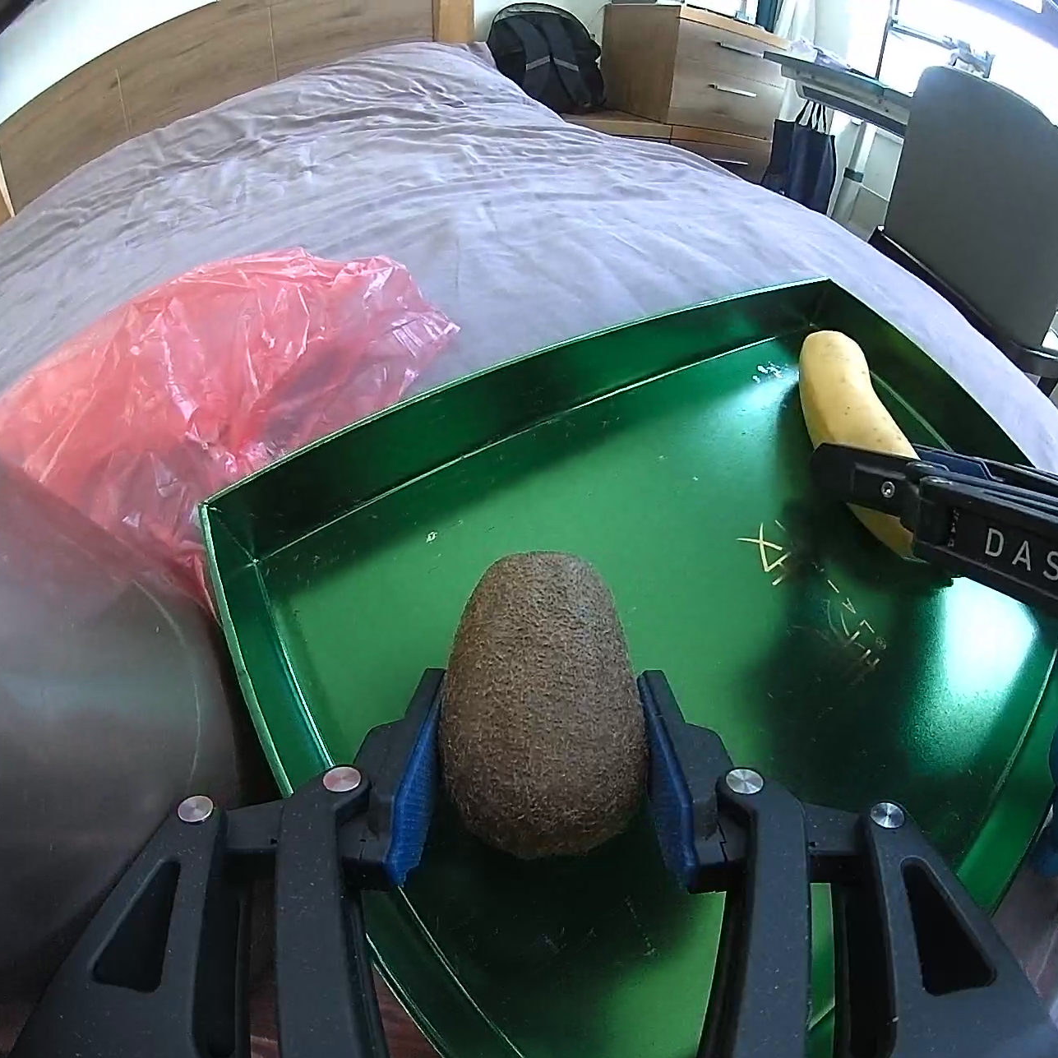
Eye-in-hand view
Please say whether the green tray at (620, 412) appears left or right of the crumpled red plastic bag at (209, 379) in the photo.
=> right
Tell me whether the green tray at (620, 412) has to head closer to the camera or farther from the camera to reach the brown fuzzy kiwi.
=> closer
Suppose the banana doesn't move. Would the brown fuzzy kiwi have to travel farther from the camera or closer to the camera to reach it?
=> farther
